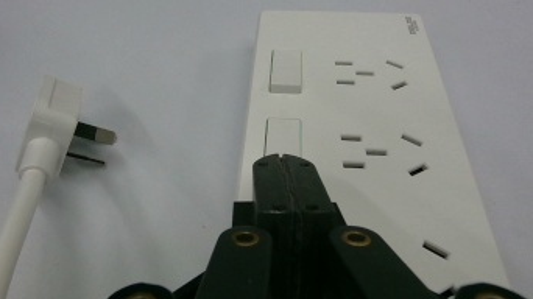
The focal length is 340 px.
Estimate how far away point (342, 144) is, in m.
0.129
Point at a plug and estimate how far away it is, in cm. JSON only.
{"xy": [55, 122], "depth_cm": 12.9}
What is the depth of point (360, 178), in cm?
12.1
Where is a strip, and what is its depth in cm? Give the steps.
Pixel: (381, 108)
Edges: (243, 147), (464, 153)
Apparent size = sqrt((464 - 243)^2 + (153 - 147)^2) = 221 px
Actual size: about 8.3 cm
Distance = focal length * actual size / apparent size = 340 * 8.3 / 221 = 12.8 cm
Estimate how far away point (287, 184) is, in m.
0.085
